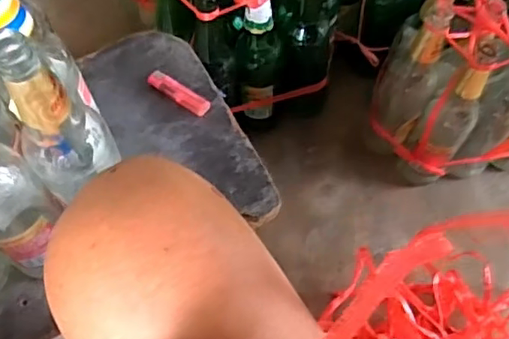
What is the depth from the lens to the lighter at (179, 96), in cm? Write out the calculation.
Edges: (149, 75), (208, 111)
Real size parallel to the image plane ≈ 8.1 cm
Size in pixels = √((208 − 149)² + (111 − 75)²) = 69 px
Focal length ≈ 570 px
Depth = focal length × real size ÷ size in pixels = 570 × 8.1 ÷ 69 = 66.9 cm
